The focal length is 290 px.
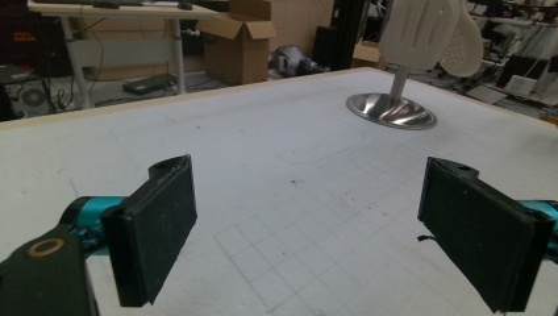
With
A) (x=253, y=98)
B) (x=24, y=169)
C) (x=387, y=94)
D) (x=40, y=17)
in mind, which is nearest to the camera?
(x=24, y=169)

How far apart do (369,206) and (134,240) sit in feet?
0.759

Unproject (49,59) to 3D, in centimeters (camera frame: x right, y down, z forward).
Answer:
(-163.4, -69.3, 201.0)

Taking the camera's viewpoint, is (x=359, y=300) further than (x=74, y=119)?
No

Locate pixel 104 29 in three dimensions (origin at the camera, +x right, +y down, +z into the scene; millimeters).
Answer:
(-1103, -806, 1786)

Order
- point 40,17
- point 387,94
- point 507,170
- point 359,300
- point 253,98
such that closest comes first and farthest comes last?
point 359,300, point 507,170, point 253,98, point 387,94, point 40,17

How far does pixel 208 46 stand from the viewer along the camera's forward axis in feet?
7.937

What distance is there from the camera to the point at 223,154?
314 millimetres

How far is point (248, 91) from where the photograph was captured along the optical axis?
1.620 ft

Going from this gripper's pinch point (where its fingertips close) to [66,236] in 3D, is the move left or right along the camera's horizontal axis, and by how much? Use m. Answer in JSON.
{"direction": "left", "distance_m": 0.058}

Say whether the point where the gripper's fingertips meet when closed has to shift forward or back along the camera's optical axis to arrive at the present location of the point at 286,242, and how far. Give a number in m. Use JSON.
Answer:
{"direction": "forward", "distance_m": 0.103}

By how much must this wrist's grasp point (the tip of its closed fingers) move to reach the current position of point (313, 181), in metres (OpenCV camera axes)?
(0.025, 0.016, 0.174)

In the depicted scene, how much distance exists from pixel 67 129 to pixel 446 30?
1.548 ft

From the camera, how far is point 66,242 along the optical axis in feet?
0.201

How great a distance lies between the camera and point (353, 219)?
246mm

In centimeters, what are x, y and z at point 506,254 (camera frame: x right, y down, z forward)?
(5.1, 2.2, 6.4)

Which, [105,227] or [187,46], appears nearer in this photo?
[105,227]

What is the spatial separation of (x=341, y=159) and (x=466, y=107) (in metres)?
0.369

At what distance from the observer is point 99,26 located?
1.764 metres

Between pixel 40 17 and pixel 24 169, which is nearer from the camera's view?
pixel 24 169

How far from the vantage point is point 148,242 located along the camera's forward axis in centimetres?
6.8

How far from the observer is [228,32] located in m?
2.118

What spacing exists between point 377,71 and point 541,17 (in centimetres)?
352.7

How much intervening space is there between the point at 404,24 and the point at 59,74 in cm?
248.5

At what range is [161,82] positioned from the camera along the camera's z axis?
2.198 metres

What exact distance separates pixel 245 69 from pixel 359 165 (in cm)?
208.7

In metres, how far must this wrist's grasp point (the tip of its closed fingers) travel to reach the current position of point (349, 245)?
0.130
